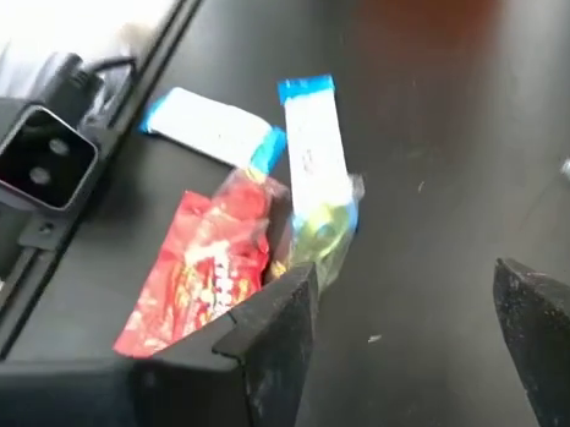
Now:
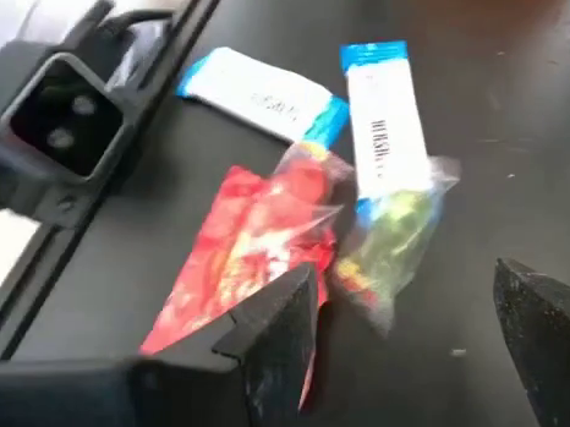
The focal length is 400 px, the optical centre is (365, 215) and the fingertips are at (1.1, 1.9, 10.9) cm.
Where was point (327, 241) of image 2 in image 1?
[263, 249]
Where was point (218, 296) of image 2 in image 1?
[176, 301]
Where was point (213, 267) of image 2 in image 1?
[173, 275]
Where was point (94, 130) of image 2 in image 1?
[68, 167]
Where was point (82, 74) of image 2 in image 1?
[56, 121]
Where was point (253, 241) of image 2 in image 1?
[203, 252]
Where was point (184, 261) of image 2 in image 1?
[148, 271]
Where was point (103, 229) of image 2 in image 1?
[79, 249]
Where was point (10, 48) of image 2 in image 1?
out of view
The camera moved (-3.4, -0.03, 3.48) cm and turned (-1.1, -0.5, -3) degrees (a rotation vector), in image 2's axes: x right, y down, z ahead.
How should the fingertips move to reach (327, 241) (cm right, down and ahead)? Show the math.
Same point in image 1: (263, 249)
Lens distortion: small
Without the rotation = (263, 249) rotated by (1.1, 0.5, 3) degrees = (265, 236)
Parallax in x = 265 - 327 = -62 px
Pixels from centre = 265 - 365 = -100 px
Depth = (focal length · move right - pixels from centre · move ahead) / parallax = (400 · (-3.4) - (-100) · 3.48) / (-62) = (-1360 - (-348)) / (-62) = -1012 / (-62) = 16.3 cm
Right of the camera = (x - centre x) · depth / focal length = (327 - 365) · 16.3 / 400 = -1.5 cm
Down from the camera = (y - centre y) · depth / focal length = (241 - 215) · 16.3 / 400 = 1.1 cm
Offset = (right, down, depth) - fingertips = (-1.5, 1.1, 16.3) - (1.1, 1.9, 10.9) = (-2.6, -0.8, 5.4) cm
Is that point where the fingertips would close? no
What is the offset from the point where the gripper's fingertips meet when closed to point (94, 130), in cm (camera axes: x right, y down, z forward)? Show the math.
Same point in image 1: (68, 167)
Lens distortion: small, but the shift is too small to rely on once the turn is undone
Estimated depth ≈ 17.6 cm
Right of the camera ≈ -12.1 cm
Down from the camera ≈ -3.8 cm
Offset = (right, down, depth) - fingertips = (-12.1, -3.8, 17.6) - (1.1, 1.9, 10.9) = (-13.2, -5.7, 6.7) cm
Is that point where the fingertips would close? no
